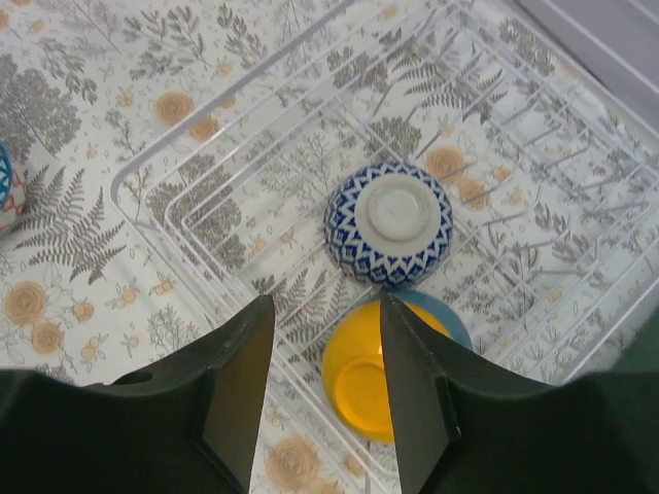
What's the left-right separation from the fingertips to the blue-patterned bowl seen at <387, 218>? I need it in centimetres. 4.5 centimetres right.
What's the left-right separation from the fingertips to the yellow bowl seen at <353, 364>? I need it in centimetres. 1.8 centimetres right.
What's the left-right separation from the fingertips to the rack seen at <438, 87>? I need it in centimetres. 11.5 centimetres right.
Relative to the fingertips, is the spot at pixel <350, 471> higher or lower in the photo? Lower.
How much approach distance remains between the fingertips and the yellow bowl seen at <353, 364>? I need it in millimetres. 39 millimetres.
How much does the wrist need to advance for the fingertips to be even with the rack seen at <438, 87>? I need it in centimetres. 32.7 centimetres.
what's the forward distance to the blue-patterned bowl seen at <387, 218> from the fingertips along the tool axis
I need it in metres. 0.138 metres.
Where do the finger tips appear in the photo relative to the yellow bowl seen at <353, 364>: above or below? Above.
